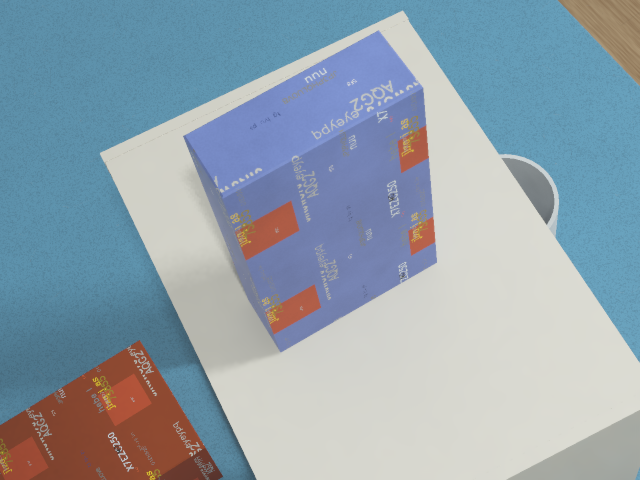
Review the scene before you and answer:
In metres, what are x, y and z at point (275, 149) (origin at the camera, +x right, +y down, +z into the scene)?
(-0.018, -0.036, 0.499)

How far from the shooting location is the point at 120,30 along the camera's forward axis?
3.645 ft

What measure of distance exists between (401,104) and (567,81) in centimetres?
55.8

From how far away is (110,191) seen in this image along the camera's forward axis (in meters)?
1.03

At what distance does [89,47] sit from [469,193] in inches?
21.52

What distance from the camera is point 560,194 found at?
98.4 centimetres

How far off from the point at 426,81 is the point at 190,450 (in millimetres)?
313

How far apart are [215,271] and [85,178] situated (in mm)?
416

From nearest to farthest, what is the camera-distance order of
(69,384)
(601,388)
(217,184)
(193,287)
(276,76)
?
(217,184) → (601,388) → (193,287) → (276,76) → (69,384)

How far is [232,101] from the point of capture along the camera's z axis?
2.313ft

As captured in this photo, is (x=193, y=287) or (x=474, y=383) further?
(x=193, y=287)

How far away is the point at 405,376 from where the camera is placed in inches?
24.31

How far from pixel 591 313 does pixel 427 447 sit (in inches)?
4.18

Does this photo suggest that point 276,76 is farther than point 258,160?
Yes

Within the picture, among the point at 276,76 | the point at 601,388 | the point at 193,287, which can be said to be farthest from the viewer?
the point at 276,76

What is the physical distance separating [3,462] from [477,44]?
512mm

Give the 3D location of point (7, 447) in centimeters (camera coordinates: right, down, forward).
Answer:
(-21.6, 14.3, 86.7)

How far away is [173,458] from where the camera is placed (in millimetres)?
849

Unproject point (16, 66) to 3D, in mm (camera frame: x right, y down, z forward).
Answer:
(-267, -153, 1106)

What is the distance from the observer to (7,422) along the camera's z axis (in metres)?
0.88

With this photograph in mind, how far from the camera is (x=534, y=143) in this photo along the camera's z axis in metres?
1.01

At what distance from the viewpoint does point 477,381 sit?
2.008 ft
